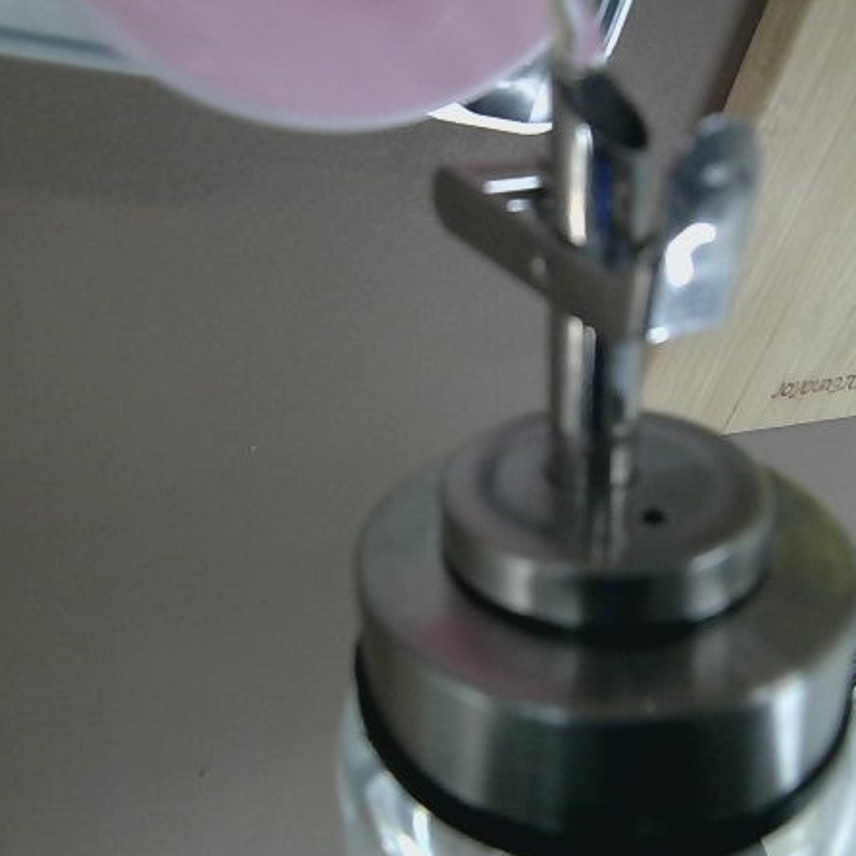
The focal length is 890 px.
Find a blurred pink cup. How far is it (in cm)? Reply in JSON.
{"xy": [331, 31], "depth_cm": 11.5}
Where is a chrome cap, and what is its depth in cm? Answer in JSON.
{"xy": [604, 637], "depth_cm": 11.6}
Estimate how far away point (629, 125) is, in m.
0.11
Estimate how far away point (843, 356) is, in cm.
40.8
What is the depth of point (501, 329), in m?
0.31
